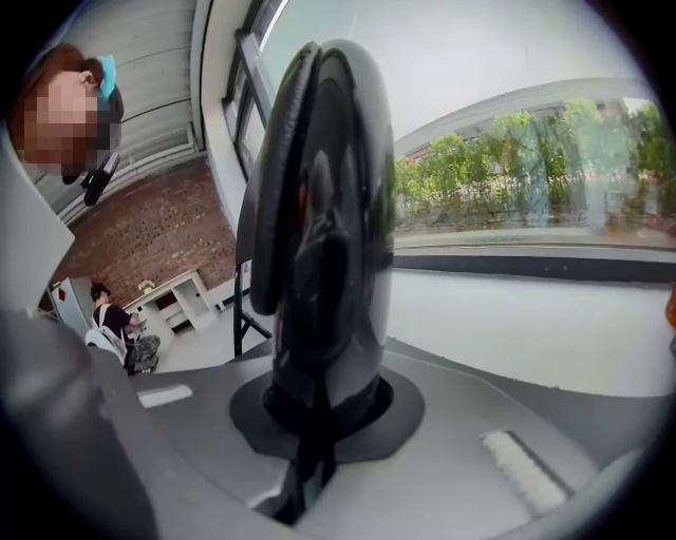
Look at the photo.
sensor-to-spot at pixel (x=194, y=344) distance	134 centimeters
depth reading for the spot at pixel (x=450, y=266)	40 centimeters
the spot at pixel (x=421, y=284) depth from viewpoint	44 centimeters
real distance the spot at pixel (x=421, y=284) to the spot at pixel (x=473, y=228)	24 centimeters
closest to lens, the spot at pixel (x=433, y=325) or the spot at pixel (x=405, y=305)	the spot at pixel (x=433, y=325)
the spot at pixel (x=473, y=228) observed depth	39 centimeters
